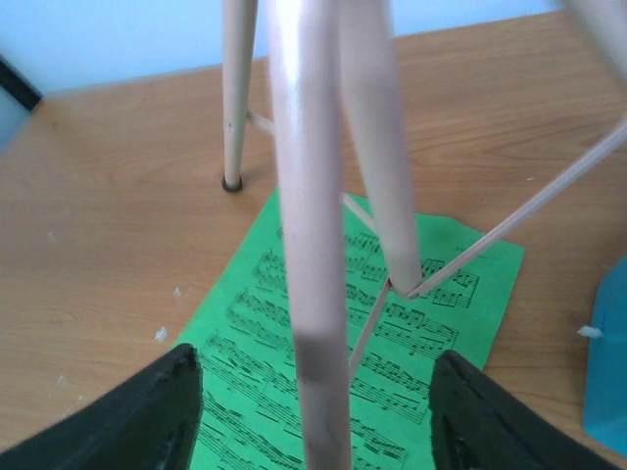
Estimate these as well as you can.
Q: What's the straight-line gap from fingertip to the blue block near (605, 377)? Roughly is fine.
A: Estimated at 18 cm.
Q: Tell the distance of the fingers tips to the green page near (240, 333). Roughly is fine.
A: It measures 21 cm.
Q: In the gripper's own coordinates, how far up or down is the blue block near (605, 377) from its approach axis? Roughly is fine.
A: Move 8 cm down.
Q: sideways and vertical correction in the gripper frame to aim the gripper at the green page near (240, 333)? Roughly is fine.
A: Shift 6 cm left and 13 cm down.
